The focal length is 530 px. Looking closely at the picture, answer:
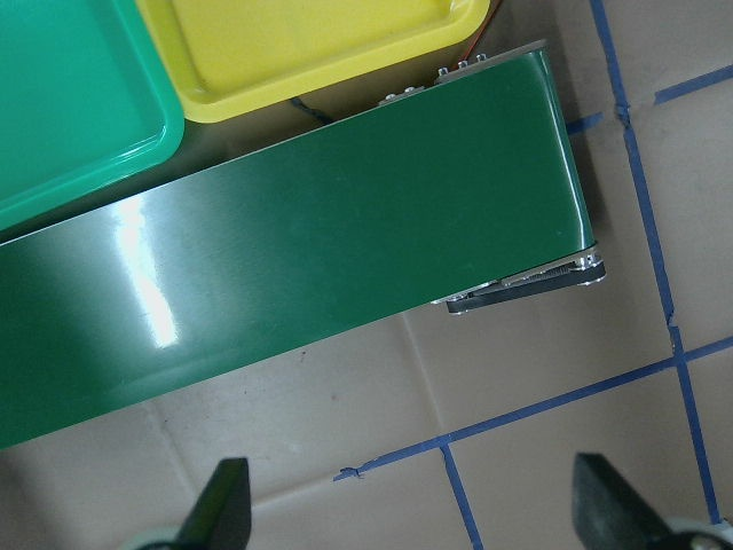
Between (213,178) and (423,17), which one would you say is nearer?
(213,178)

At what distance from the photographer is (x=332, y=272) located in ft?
1.305

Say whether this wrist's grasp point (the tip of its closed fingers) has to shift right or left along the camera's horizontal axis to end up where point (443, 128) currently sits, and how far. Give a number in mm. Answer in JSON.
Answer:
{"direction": "right", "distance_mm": 40}

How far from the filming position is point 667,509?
1.773 ft

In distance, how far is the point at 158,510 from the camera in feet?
1.695

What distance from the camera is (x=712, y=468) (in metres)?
0.532

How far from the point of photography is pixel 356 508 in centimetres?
52.5

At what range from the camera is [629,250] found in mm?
479

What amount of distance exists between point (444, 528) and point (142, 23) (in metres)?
0.526

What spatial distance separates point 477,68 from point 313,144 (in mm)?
128

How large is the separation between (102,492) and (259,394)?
0.606 feet

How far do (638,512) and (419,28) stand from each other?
39.4cm

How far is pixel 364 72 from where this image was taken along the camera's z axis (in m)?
0.411

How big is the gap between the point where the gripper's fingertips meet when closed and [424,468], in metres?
0.384

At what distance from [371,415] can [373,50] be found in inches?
12.66

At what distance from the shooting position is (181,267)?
0.393 meters

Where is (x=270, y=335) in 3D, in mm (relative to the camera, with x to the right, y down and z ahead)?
(-79, 49, 406)

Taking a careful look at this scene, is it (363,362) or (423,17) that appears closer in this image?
(423,17)

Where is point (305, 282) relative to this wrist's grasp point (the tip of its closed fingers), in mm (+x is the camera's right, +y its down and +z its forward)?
(-62, -52, 239)

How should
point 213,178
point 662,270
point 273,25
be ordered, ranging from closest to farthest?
point 213,178, point 273,25, point 662,270

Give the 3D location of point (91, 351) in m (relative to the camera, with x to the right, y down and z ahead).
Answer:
(-0.215, 0.061, 0.403)

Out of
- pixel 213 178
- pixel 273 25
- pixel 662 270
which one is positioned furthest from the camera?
pixel 662 270

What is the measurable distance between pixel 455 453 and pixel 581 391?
0.443 feet

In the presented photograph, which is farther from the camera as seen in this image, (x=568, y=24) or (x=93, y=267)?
(x=568, y=24)

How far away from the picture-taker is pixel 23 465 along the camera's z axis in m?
0.500

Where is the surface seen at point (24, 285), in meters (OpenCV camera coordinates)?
(-0.258, 0.011, 0.390)

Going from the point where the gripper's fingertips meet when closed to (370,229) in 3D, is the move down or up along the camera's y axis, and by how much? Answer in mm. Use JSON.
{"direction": "up", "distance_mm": 91}
